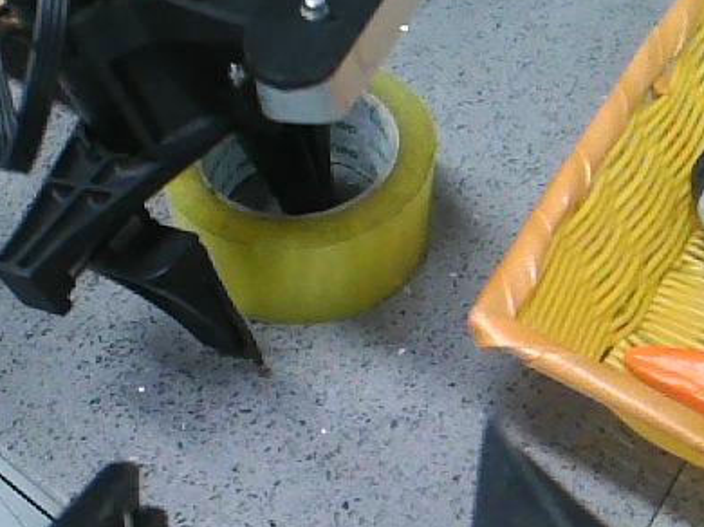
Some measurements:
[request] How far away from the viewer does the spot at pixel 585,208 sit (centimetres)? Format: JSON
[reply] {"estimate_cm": 31.4}
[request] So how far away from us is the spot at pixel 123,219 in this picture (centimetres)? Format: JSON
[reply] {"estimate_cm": 26.4}
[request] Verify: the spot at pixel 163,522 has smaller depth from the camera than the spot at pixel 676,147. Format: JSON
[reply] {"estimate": true}
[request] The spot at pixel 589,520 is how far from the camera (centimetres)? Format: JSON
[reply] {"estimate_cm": 9.6}
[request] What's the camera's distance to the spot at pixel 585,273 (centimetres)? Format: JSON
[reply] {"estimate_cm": 31.4}
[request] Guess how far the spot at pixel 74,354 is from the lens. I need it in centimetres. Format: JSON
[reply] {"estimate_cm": 35.0}
